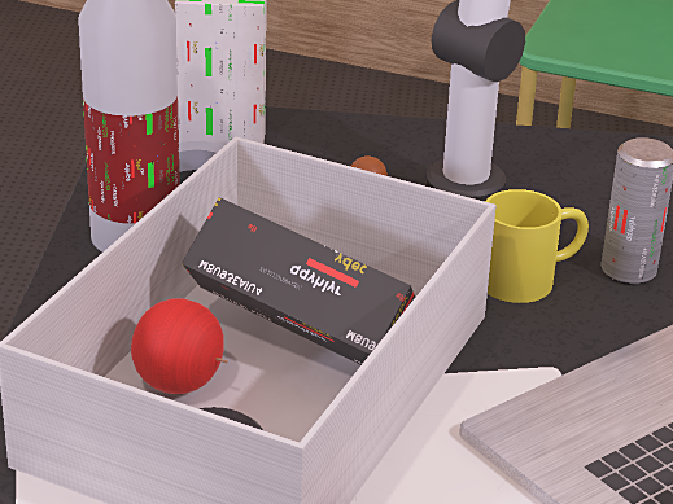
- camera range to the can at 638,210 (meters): 1.49
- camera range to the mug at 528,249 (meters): 1.48
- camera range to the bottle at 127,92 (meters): 1.45
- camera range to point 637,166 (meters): 1.47
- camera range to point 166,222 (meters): 1.42
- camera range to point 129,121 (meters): 1.47
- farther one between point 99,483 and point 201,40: point 201,40
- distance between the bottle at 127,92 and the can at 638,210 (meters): 0.48
